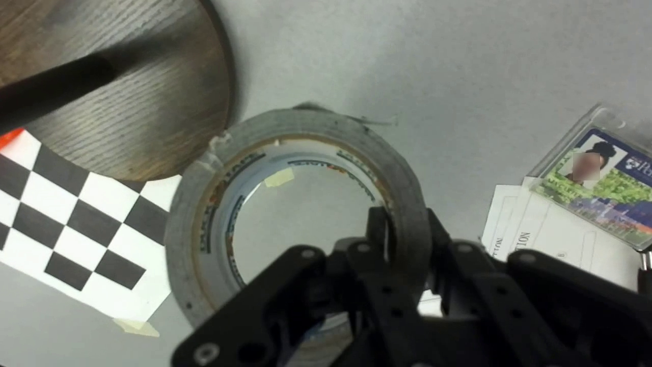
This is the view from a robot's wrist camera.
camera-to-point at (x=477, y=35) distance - 22 centimetres
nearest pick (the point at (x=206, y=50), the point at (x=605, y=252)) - the point at (x=206, y=50)
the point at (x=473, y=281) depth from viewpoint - 10 centimetres
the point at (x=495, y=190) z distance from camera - 27 centimetres
